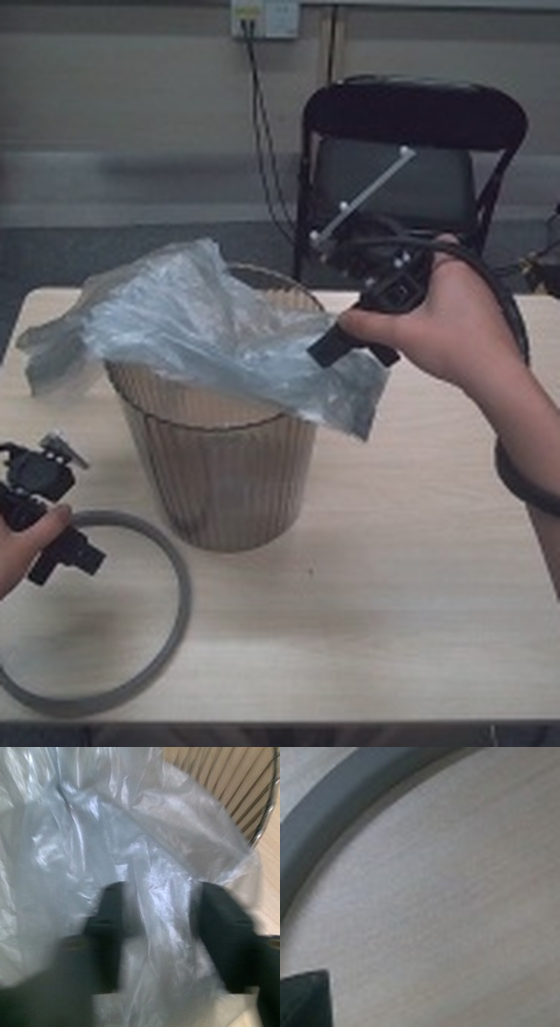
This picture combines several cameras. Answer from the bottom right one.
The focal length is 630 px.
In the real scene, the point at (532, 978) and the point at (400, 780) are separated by 62 mm, point to point.
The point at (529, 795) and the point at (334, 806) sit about 50 mm from each other.
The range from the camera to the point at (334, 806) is 160 mm.
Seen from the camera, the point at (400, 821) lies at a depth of 170 mm.
